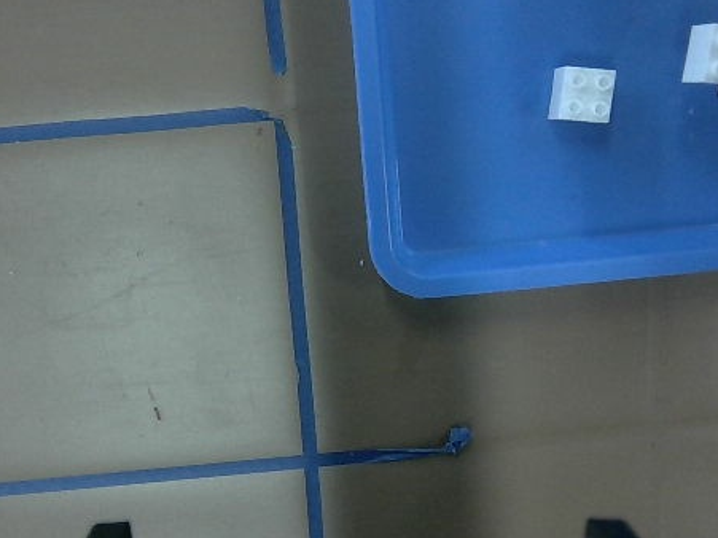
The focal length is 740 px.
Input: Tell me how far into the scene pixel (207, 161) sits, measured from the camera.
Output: 47.3 cm.
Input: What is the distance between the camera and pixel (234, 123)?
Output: 47.0 cm.
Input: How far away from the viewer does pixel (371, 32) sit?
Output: 43.6 cm.
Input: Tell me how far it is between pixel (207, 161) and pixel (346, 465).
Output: 23.1 cm.
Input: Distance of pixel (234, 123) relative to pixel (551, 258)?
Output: 22.2 cm.
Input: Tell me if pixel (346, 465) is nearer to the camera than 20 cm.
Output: Nope.
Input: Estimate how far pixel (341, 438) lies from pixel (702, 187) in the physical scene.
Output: 29.6 cm.
